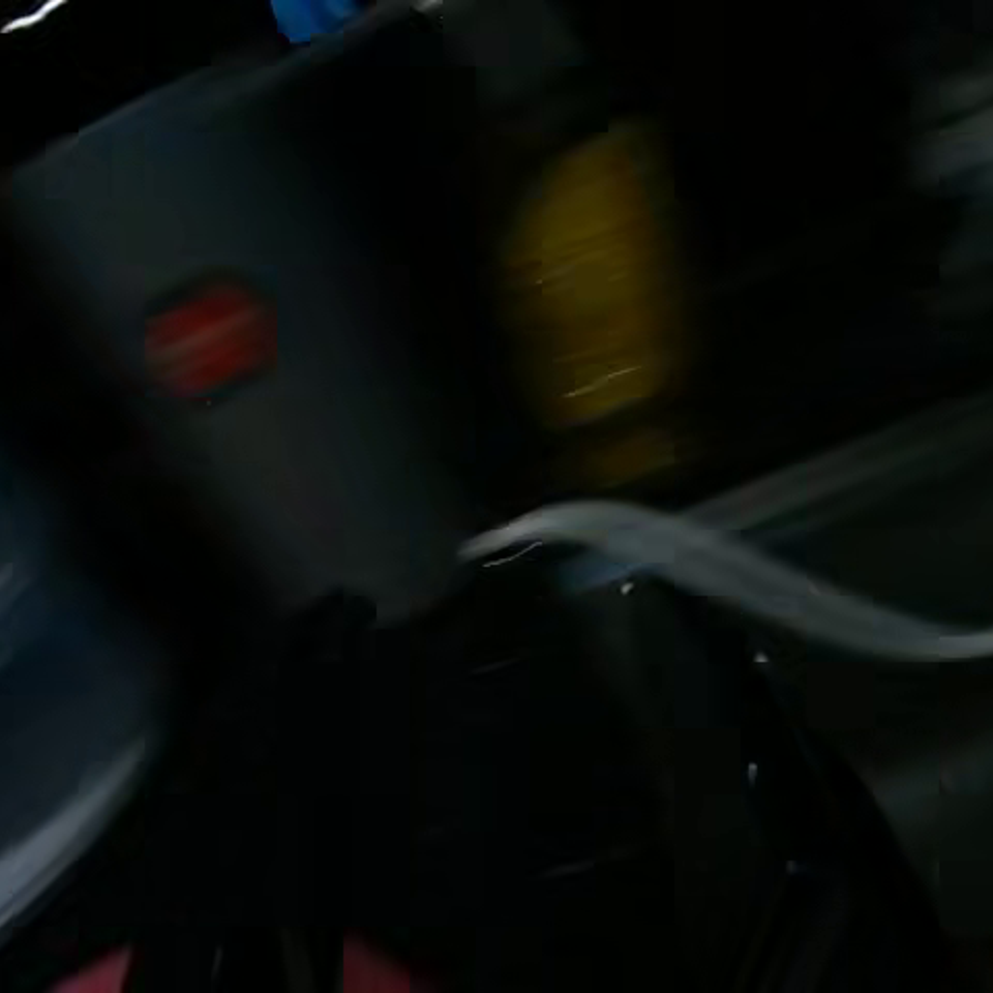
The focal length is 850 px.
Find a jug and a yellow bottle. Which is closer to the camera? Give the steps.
Jug: pixel (263, 352), depth ≈ 31.6 cm
Yellow bottle: pixel (598, 292), depth ≈ 39.3 cm
Depths: 31.6 < 39.3
Closer: jug
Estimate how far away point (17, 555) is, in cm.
32.3
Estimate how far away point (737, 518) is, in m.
0.407
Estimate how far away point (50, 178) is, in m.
0.296
